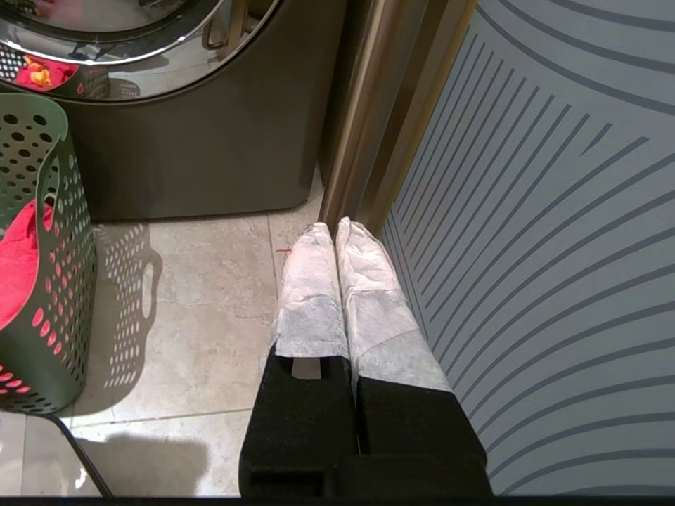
**Question:** how far away is the point at column 650, row 152 from the camera in this shot
(1) 19cm
(2) 5cm
(3) 9cm
**Answer:** 1

**Question:** What is the distance between the point at column 607, row 379 and the point at column 65, row 204, measured point to point?
(1) 107cm
(2) 33cm
(3) 60cm
**Answer:** 3

**Question:** what depth is the point at column 243, row 282 at
(1) 47cm
(2) 83cm
(3) 26cm
(4) 147cm
**Answer:** 2

**Question:** What's the distance from my viewpoint to the point at column 110, row 252?
(1) 80cm
(2) 23cm
(3) 43cm
(4) 12cm
**Answer:** 1

**Question:** Distance of the point at column 243, row 282 relative to the point at column 110, row 252?
(1) 25cm
(2) 48cm
**Answer:** 1

**Question:** Looking at this photo, is the point at column 592, row 295 farther from the camera than the point at column 50, row 423?
(1) Yes
(2) No
**Answer:** 2

**Question:** What's the camera depth reading for the point at column 65, row 204?
(1) 97cm
(2) 294cm
(3) 56cm
(4) 169cm
**Answer:** 3

